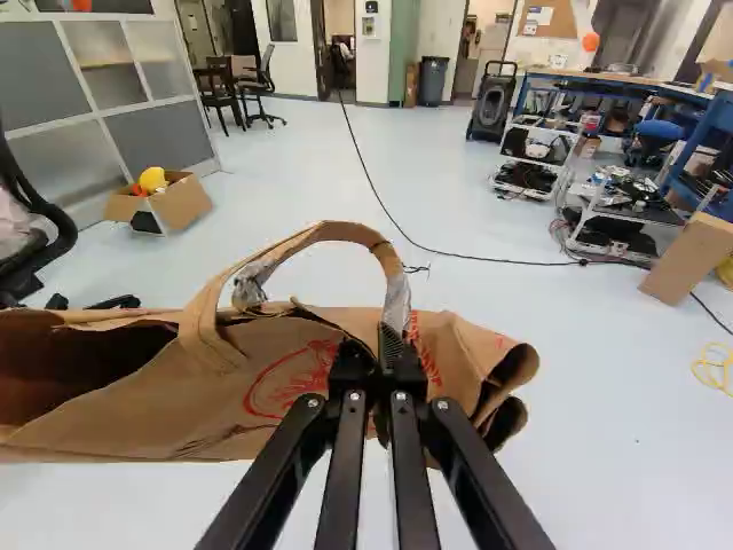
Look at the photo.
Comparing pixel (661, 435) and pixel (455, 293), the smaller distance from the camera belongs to pixel (661, 435).
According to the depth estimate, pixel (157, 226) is 1.76 metres from the camera.
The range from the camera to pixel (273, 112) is 5.26 metres.
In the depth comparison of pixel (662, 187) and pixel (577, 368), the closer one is pixel (577, 368).
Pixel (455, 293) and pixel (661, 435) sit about 0.96 metres from each other.
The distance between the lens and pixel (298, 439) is 0.11 metres.
